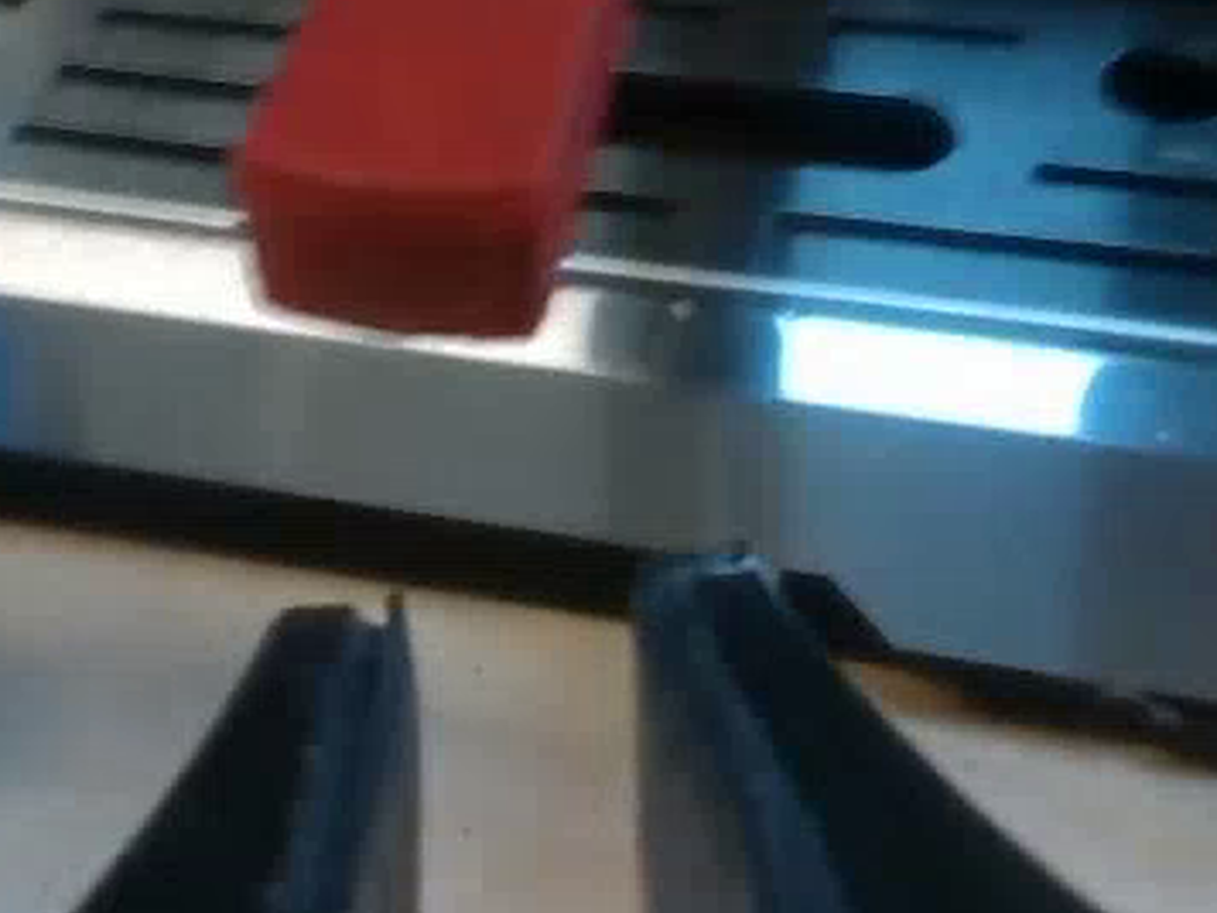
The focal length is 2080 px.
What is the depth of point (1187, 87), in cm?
29.6
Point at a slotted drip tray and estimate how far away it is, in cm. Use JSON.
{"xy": [1109, 131], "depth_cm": 28.6}
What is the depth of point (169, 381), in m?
0.28
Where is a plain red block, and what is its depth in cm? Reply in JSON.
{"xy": [425, 124], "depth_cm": 13.7}
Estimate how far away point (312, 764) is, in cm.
9.6
